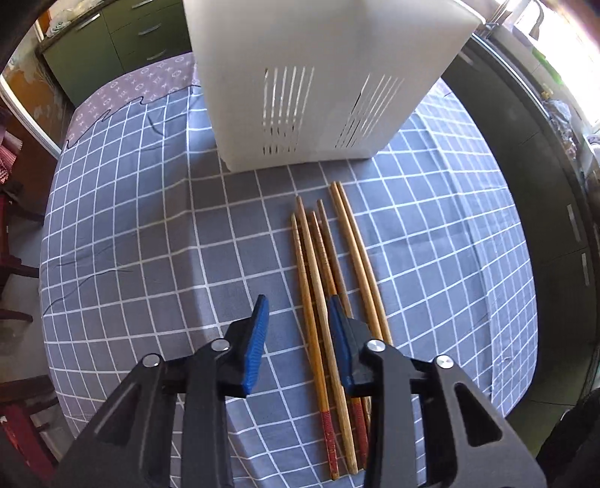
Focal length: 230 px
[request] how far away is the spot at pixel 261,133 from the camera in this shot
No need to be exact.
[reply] I'd say 13 centimetres.
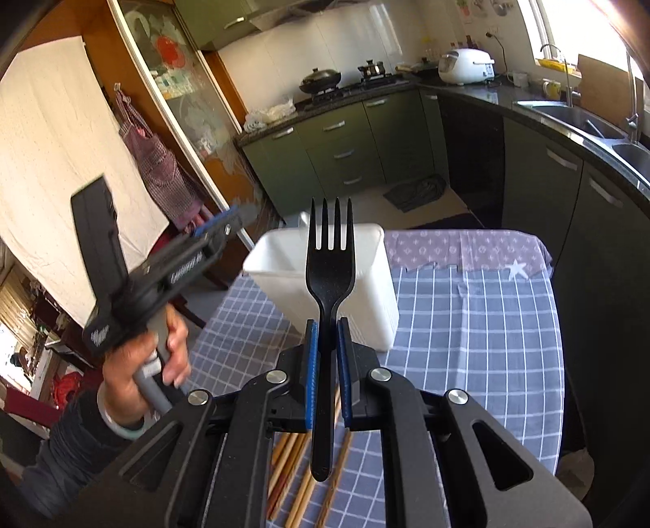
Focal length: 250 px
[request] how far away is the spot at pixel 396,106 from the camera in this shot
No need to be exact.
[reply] I'd say 135 centimetres.
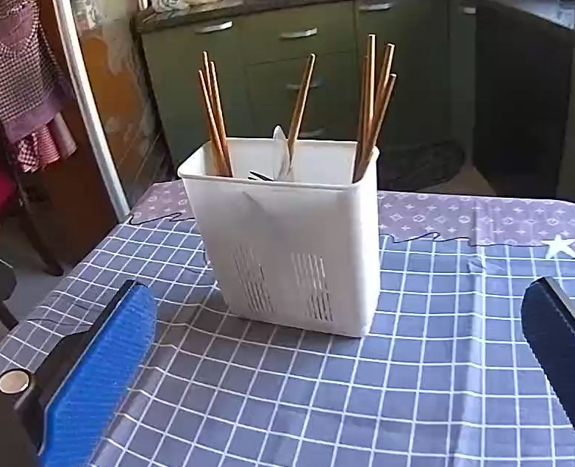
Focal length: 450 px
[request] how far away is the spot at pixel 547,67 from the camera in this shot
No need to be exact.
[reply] I'd say 100 centimetres.
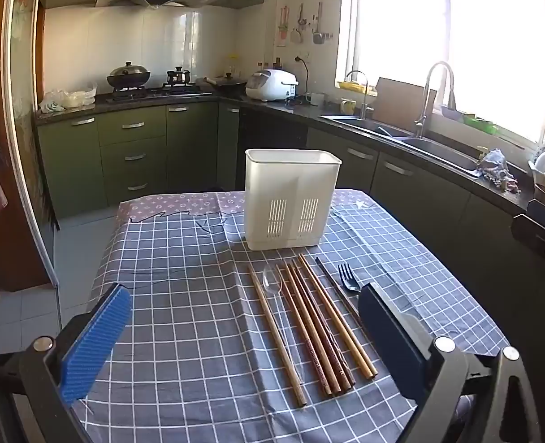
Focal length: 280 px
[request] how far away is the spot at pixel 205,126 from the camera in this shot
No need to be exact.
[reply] I'd say 187 centimetres.
